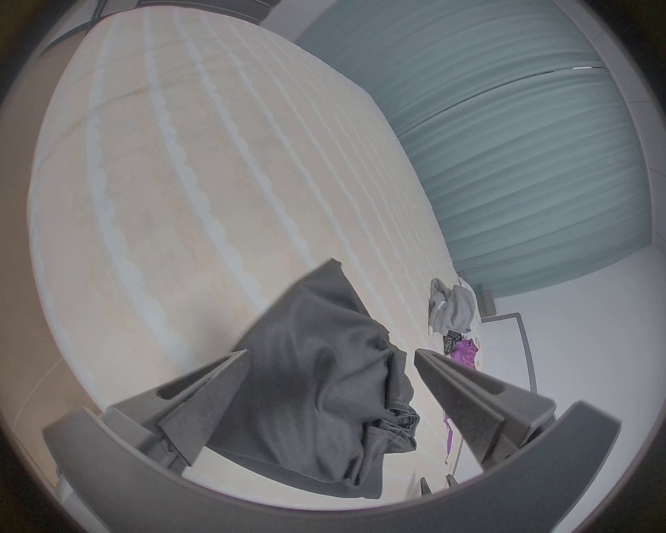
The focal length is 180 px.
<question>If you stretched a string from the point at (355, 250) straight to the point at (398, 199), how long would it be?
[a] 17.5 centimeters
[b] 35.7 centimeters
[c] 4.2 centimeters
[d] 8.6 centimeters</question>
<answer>[b]</answer>
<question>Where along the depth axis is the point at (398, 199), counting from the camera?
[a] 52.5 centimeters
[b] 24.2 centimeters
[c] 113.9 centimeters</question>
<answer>[a]</answer>
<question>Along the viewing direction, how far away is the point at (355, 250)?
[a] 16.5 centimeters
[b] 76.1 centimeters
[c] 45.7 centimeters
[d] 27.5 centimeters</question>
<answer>[d]</answer>
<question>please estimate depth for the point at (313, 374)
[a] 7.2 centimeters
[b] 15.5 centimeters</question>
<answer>[b]</answer>
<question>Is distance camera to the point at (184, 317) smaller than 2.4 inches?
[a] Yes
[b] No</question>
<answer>[b]</answer>
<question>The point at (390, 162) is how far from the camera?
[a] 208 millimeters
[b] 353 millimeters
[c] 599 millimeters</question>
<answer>[c]</answer>
